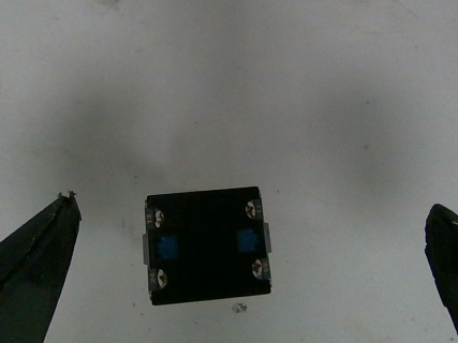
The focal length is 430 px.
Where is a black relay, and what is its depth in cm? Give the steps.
Pixel: (208, 244)
Edge pixels: (144, 251), (269, 239)
Apparent span = sqrt((269 - 144)**2 + (251 - 239)**2) = 126 px
Real span ~ 3.4 cm
Depth = focal length * real span / apparent span = 430 * 3.4 / 126 = 11.6 cm
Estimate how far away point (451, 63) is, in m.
0.215
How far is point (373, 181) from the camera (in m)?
0.196
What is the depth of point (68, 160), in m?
0.195
